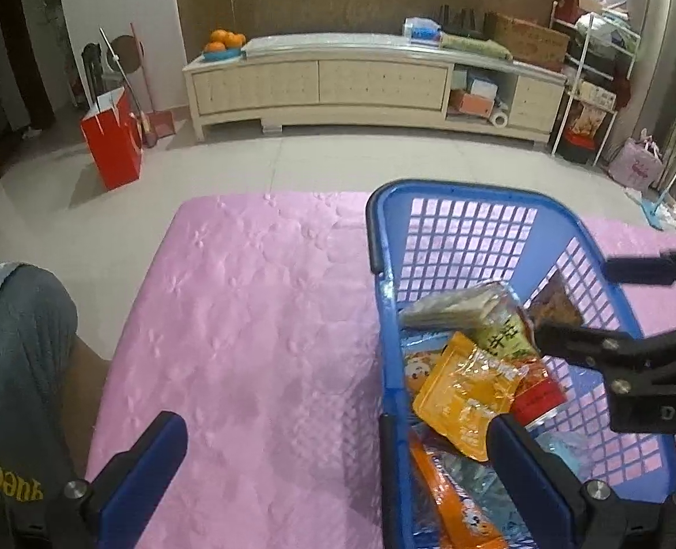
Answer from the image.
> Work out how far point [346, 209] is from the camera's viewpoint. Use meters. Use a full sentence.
From where the picture was taken, point [346, 209] is about 0.440 meters away.
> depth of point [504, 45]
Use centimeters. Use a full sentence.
Point [504, 45] is at a depth of 124.0 centimeters.
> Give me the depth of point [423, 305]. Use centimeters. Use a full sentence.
Measured from the camera, point [423, 305] is 28.8 centimeters away.
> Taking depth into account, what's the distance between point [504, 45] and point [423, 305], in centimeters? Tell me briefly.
Straight-line distance, point [504, 45] to point [423, 305]: 160.6 centimeters.
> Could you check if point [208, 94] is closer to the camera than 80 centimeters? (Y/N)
N
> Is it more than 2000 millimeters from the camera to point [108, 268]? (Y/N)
N
